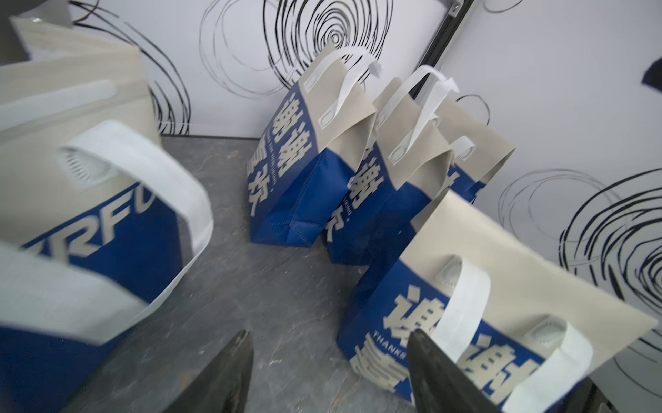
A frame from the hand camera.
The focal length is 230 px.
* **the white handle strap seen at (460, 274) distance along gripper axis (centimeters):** 8.6
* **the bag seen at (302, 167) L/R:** left
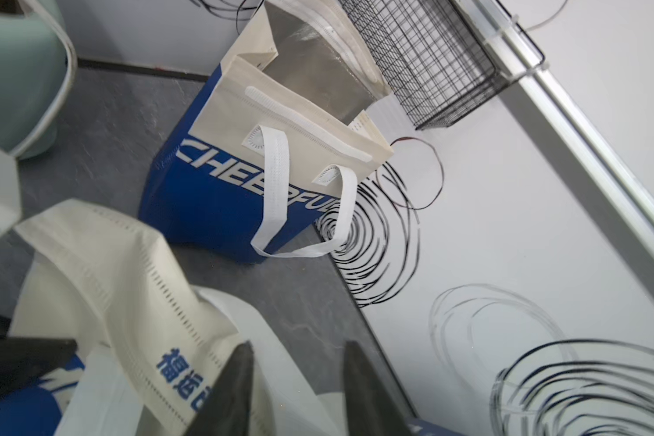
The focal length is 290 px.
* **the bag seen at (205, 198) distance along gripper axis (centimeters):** 21.3
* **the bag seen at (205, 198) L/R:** left
